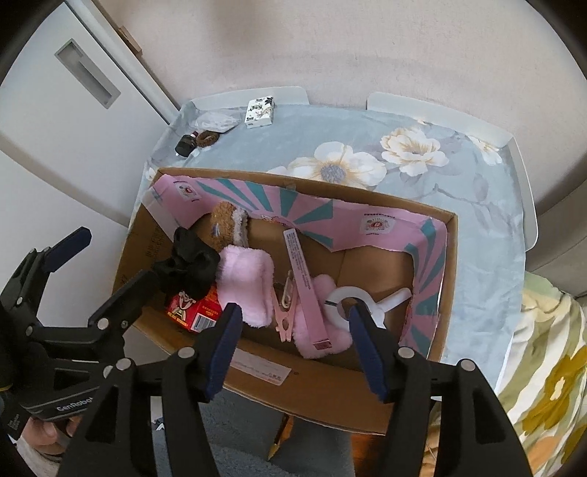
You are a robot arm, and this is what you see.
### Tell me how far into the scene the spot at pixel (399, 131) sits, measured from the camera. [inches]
Looks like 11.1 in.

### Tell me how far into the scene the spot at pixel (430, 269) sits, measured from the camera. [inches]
6.3 in or so.

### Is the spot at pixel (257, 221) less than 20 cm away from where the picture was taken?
no

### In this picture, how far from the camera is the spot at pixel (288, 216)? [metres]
It's roughly 0.228 m from the lens.

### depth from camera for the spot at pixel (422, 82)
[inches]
Roughly 8.7 in.

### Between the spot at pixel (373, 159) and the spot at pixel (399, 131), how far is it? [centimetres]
Somewhere around 7.8 cm.

